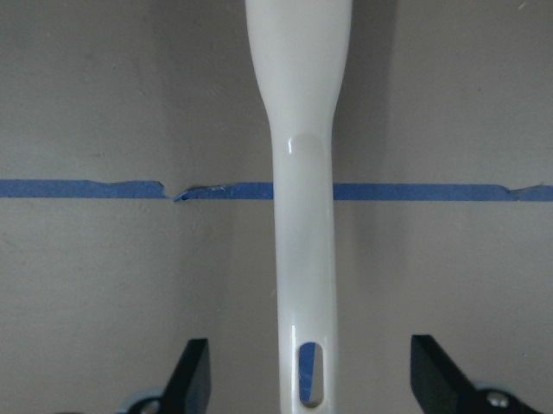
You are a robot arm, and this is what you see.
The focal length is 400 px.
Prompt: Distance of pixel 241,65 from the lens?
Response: Maybe 19.3 cm.

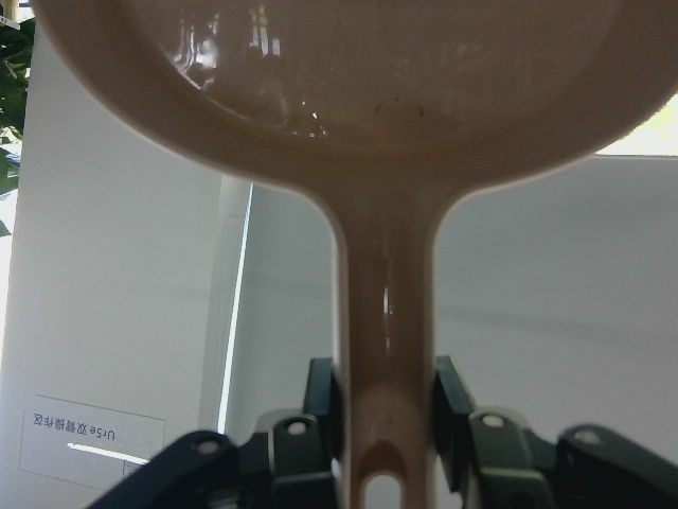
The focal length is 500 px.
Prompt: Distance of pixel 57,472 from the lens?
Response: Maybe 168.9 cm.

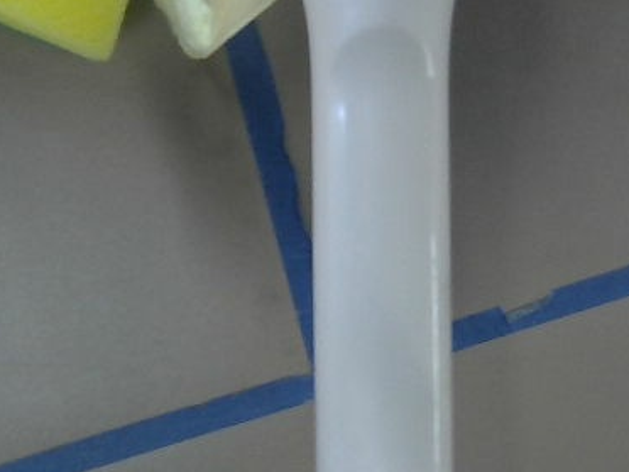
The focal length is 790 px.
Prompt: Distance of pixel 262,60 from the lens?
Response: Maybe 19.7 cm.

